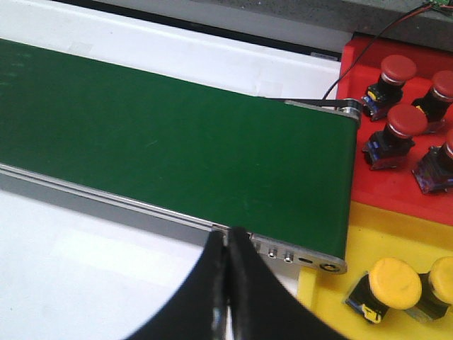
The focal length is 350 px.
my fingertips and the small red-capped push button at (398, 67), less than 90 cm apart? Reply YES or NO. YES
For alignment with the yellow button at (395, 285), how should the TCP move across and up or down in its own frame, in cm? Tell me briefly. Go 12.3 cm right and 10.6 cm down.
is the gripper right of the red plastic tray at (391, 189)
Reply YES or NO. NO
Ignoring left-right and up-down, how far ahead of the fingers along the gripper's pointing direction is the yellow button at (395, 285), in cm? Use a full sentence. Along the tool axis, the yellow button at (395, 285) sits beyond the tool tip by 11.5 cm.
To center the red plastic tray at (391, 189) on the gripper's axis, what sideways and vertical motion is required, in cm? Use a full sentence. It's 18.1 cm right and 9.5 cm down in the gripper's frame.
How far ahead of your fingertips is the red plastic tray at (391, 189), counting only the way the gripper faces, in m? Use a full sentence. The axial distance from the jaws to the red plastic tray at (391, 189) is 0.259 m.
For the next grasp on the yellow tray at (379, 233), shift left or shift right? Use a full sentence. Relative to the end effector, the yellow tray at (379, 233) falls on the right.
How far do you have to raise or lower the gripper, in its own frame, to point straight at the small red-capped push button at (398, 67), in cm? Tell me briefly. Shift 3.2 cm up.
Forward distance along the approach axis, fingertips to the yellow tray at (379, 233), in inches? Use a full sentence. The yellow tray at (379, 233) lies ahead of the gripper tips, along the gripper axis, by 8.6 in.
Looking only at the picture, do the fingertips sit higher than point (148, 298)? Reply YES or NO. YES.
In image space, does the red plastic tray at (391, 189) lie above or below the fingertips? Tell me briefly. In the image, the red plastic tray at (391, 189) is above the fingertips.
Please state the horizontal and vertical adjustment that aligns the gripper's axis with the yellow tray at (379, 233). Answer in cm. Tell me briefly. Shift 15.6 cm right and 12.6 cm down.
